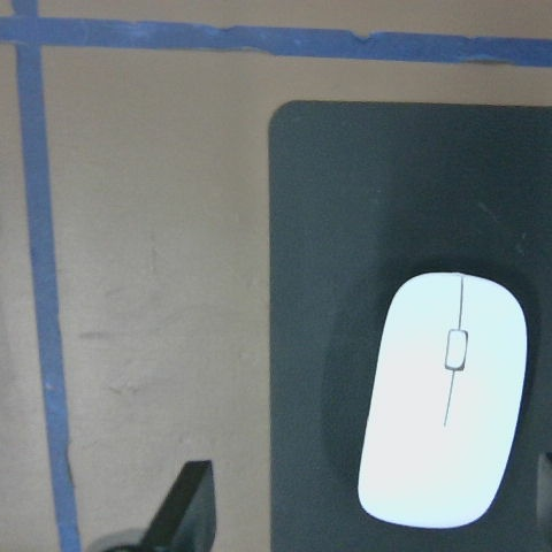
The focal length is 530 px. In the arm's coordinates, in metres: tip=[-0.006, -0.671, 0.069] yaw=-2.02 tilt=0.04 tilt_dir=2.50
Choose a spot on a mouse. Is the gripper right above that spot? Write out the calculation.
Mouse: at (450, 373)
Spot straight below the gripper: (362, 385)
Gap right in the picture: about 0.032 m
Gap up in the picture: about 0.012 m
Picture right, in the arm's axes = (cos(yaw), sin(yaw)) = (cos(-2.02), sin(-2.02)) = (-0.434, -0.901)
Picture up, in the arm's axes = (-sin(yaw), cos(yaw)) = (0.901, -0.434)
Move = gap right * picture right + gap up * picture up = 0.032 * (-0.434, -0.901) + 0.012 * (0.901, -0.434) = (-0.003, -0.034) m
Target = tip + move = (-0.006, -0.671) + (-0.003, -0.034) = (-0.009, -0.705) m
Distance to move = sqrt((-0.003)^2 + (-0.034)^2) = 0.034 m
Lined up (within 0.02 m)? 0.034 >= 0.02, so no
